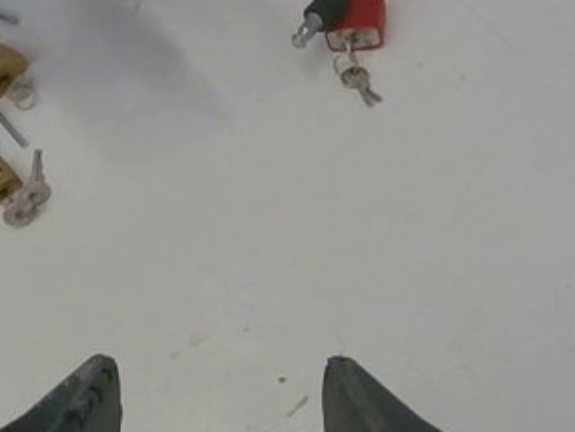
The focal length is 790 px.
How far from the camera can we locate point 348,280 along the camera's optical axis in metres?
0.417

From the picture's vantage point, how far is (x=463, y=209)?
1.399 ft

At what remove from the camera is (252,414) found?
387 mm

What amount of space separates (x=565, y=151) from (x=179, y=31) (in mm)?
263

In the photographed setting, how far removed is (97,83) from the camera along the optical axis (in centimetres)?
52.9

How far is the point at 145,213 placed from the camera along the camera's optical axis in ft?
1.525

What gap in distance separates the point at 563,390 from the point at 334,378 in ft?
0.869

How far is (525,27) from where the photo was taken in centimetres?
48.4

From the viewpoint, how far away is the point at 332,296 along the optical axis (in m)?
0.414

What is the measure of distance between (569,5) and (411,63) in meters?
0.099

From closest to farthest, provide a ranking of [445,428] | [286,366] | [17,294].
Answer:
[445,428] < [286,366] < [17,294]

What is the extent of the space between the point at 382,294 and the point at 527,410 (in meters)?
0.091

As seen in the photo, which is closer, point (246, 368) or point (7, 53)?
point (246, 368)

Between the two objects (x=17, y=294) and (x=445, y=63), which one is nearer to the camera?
(x=17, y=294)

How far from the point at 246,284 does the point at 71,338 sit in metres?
0.104

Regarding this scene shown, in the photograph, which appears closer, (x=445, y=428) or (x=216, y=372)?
(x=445, y=428)

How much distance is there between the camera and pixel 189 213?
0.459m

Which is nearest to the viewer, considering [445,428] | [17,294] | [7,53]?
[445,428]

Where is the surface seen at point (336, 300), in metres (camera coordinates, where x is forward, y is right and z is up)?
(0.412, 0.025, -0.045)

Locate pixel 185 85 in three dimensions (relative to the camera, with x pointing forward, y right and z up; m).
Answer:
(0.512, -0.066, 0.084)

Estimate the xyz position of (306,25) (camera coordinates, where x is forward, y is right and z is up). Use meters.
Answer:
(0.473, 0.010, 0.111)

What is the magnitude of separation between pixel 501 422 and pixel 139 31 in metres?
0.353

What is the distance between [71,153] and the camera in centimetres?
50.1
